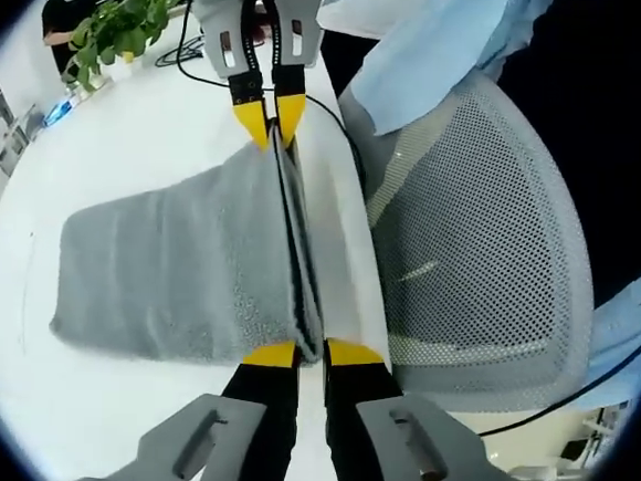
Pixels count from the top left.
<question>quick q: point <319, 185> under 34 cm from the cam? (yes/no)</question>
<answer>Yes.</answer>
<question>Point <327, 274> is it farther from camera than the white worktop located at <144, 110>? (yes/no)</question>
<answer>No.</answer>
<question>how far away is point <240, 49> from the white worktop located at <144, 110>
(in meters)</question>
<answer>~0.367 m.</answer>
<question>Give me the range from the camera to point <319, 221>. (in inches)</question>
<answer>~9.3 in.</answer>
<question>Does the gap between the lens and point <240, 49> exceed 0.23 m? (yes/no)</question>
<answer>No.</answer>
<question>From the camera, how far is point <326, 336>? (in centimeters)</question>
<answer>~19.3 cm.</answer>
